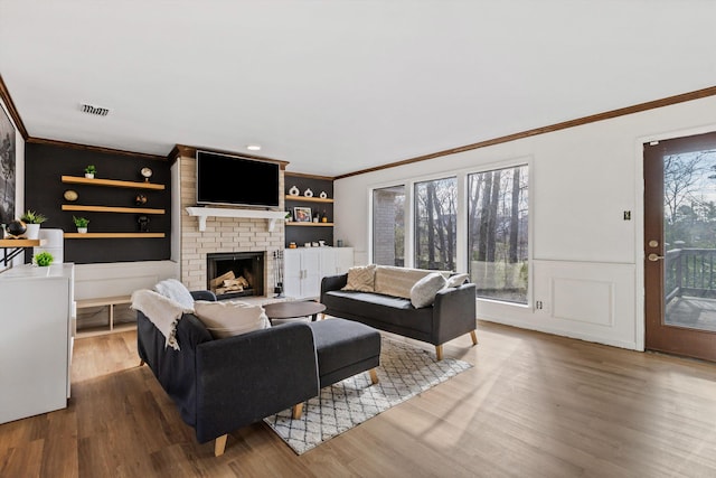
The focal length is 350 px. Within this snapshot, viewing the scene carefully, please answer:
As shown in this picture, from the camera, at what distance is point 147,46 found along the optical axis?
2.24 m

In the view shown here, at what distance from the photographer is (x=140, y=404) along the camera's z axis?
2.46m

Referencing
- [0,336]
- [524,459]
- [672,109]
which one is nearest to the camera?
[524,459]

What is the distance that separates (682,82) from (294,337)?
3676 millimetres

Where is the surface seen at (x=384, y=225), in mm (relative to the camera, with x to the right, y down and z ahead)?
(483, -247, 6359)

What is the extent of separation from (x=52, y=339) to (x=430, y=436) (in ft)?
8.39

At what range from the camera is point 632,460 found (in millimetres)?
1823

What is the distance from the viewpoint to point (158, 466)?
1.79 meters

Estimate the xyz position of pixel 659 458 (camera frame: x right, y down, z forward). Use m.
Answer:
(1.61, 1.17, 1.84)

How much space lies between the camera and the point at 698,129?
3107 millimetres

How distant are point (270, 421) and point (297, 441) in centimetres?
30

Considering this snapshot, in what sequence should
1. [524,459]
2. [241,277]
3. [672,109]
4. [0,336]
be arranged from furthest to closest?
[241,277] → [672,109] → [0,336] → [524,459]

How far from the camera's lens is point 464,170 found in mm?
4891

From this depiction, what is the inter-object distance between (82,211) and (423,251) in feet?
16.0

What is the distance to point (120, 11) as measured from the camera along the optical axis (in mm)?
1896

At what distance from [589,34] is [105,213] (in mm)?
5656

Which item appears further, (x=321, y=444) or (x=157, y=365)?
(x=157, y=365)

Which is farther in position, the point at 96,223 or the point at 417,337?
the point at 96,223

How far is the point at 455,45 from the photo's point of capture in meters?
2.23

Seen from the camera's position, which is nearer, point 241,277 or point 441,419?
point 441,419

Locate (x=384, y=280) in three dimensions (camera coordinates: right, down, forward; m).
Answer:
(0.33, 0.52, 4.37)

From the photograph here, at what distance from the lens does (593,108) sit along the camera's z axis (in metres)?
3.42

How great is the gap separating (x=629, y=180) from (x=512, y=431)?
2.89 m
